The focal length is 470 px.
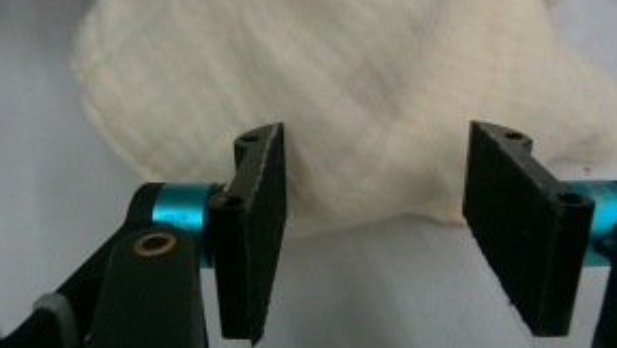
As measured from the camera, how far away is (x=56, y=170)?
0.163 meters

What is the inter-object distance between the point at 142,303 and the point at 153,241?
14mm

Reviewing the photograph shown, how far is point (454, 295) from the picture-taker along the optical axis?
0.417 ft

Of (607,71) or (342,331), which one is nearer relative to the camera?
(342,331)

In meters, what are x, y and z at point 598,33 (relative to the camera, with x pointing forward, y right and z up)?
(0.162, 0.106, 0.051)

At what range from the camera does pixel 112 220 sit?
0.151 metres

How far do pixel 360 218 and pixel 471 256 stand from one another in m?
0.033

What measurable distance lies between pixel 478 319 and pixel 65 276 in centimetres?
11.9

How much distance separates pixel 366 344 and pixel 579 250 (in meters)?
0.070

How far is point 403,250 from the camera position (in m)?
0.135

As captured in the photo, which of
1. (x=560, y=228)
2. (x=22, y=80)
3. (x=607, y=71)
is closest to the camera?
(x=560, y=228)

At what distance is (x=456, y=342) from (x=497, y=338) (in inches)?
0.42

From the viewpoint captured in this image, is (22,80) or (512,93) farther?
(22,80)

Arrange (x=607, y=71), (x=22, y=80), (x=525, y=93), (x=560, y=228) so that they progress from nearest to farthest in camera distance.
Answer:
(x=560, y=228), (x=525, y=93), (x=607, y=71), (x=22, y=80)

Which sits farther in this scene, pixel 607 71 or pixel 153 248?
pixel 607 71

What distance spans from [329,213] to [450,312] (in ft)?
0.137

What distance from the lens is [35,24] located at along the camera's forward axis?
0.658 feet

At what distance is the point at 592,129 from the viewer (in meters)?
0.122

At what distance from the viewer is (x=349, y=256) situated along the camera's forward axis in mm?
136

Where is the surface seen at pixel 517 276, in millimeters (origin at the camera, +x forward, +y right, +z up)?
(78, 35, -17)

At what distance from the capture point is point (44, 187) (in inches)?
6.31

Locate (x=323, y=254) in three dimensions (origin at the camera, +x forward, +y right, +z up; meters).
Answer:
(0.137, 0.005, -0.023)

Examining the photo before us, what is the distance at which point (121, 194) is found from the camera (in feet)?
0.509
